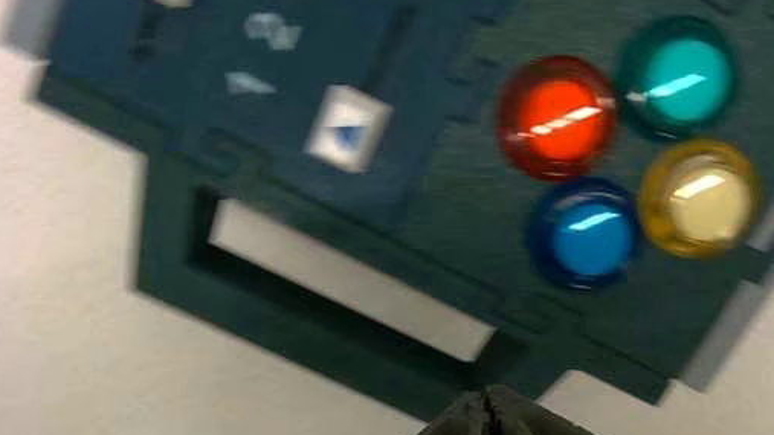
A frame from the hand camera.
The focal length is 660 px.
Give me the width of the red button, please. about 0.030 m
